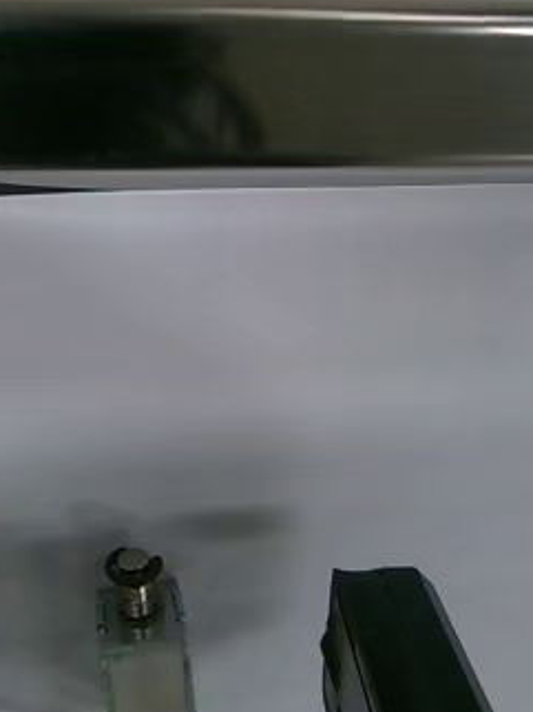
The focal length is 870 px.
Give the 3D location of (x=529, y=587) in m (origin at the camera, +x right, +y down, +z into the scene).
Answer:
(0.037, 0.032, 0.137)

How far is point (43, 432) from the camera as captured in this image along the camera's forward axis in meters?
0.106

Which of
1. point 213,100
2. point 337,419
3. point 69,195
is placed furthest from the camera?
point 337,419

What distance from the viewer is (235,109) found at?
0.211 feet

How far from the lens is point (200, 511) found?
0.117 metres

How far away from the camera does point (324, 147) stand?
0.222 ft

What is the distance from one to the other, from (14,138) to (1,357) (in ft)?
0.140

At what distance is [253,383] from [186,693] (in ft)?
0.132

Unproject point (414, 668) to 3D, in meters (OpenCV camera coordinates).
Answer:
(0.014, 0.029, 0.093)

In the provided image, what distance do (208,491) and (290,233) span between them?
0.036 m

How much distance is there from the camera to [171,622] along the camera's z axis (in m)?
0.116

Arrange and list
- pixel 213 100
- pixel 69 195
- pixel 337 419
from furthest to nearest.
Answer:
pixel 337 419, pixel 69 195, pixel 213 100

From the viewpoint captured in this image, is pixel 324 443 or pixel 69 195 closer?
pixel 69 195

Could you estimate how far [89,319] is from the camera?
100 mm

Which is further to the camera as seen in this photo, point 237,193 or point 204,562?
point 204,562

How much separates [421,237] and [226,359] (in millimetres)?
27

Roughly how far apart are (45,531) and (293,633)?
4.0cm

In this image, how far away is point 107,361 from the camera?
10.3 cm

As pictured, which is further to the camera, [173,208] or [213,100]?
[173,208]

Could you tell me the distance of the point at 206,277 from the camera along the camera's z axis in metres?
0.100

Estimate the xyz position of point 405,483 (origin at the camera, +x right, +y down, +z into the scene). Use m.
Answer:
(0.018, 0.016, 0.122)

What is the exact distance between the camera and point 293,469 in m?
0.117
